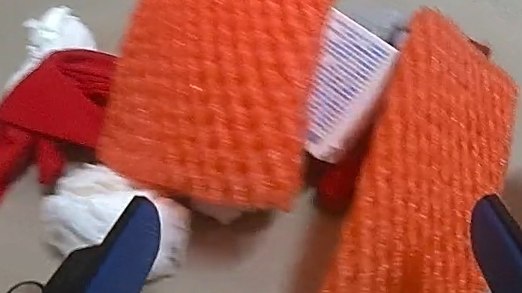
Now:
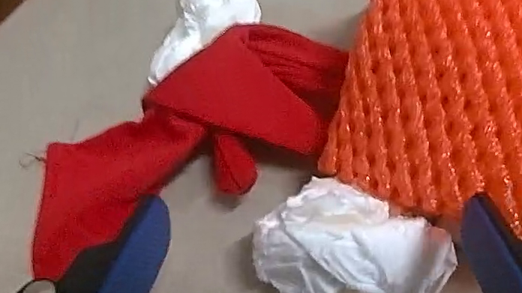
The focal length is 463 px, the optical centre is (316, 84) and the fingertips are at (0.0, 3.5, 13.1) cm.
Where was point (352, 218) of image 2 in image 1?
[94, 189]
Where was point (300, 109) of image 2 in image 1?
[94, 114]
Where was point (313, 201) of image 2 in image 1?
[72, 178]
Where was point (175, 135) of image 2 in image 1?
[11, 142]
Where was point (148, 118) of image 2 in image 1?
out of view
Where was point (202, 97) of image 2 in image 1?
[28, 111]
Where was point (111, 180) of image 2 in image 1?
out of view
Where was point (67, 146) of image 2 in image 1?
out of view
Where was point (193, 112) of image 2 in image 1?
[22, 123]
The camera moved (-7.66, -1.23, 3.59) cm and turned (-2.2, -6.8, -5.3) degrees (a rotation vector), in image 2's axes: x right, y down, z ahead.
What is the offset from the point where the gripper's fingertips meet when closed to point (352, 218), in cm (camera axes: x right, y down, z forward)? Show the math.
Same point in image 1: (94, 189)
Lens distortion: too large to triangulate
Estimated depth: about 12.9 cm
Right of the camera: about 1.0 cm
Down from the camera: about 3.9 cm
From the fingertips = (right, down, depth) - fingertips = (1.0, 3.9, 12.9) - (0.0, 3.5, 13.1) = (1.0, 0.4, -0.2) cm
Is that point where the fingertips would close? yes
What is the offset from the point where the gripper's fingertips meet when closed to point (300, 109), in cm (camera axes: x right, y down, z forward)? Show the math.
Same point in image 1: (94, 114)
Lens distortion: too large to triangulate
Estimated depth: about 18.9 cm
Right of the camera = (x - centre x) * depth / focal length = (300 - 316) * 18.9 / 463 = -0.7 cm
Down from the camera = (y - centre y) * depth / focal length = (109 - 84) * 18.9 / 463 = 1.0 cm
From the fingertips = (right, down, depth) - fingertips = (-0.7, 1.0, 18.9) - (0.0, 3.5, 13.1) = (-0.7, -2.5, 5.8) cm
Is that point where the fingertips would close? no
